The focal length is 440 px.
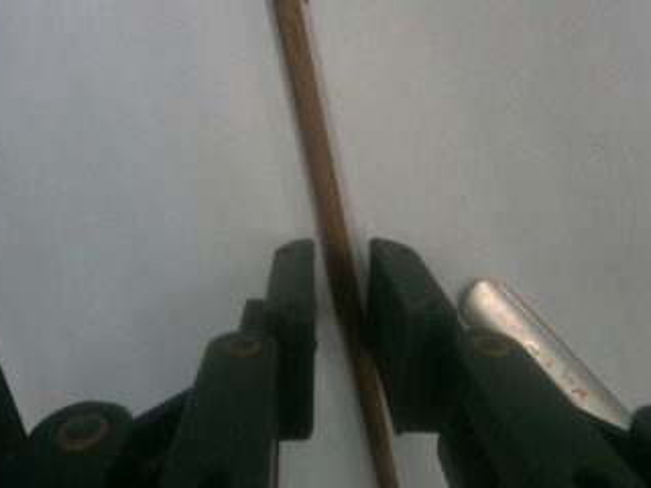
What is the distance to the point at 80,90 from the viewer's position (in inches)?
4.40

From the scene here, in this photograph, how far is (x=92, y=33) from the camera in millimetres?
111

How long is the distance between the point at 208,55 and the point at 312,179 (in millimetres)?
42

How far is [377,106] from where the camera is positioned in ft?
0.37

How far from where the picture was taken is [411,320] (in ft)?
0.23

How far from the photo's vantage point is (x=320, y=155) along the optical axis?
0.373ft

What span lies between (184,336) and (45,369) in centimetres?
3.8

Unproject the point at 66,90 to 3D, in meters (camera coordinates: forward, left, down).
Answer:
(0.112, 0.068, -0.040)

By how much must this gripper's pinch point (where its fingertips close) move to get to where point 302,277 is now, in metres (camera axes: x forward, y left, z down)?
(-0.031, 0.007, 0.000)

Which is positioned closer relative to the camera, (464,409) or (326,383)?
(464,409)

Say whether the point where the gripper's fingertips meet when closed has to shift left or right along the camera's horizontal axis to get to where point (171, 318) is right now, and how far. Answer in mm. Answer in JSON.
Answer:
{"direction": "left", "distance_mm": 43}

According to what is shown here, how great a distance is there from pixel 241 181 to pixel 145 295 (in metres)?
0.04

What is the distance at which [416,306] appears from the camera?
0.07m

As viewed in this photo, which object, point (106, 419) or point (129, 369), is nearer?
point (106, 419)

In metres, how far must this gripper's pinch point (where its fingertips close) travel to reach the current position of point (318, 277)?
0.006

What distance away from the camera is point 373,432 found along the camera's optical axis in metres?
0.12

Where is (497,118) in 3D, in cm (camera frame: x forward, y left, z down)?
(11.5, -4.4, -3.2)

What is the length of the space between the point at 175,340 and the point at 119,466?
6.5cm

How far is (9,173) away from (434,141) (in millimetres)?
112

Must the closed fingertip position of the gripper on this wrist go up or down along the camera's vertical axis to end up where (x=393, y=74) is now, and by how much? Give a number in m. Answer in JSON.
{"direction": "up", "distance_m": 0.050}

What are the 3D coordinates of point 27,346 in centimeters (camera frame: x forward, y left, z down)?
(11.3, 7.9, 2.7)

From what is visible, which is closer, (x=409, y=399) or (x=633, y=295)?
(x=409, y=399)

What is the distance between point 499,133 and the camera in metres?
0.12

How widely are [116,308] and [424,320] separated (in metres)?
0.08

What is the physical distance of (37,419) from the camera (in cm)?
11.4
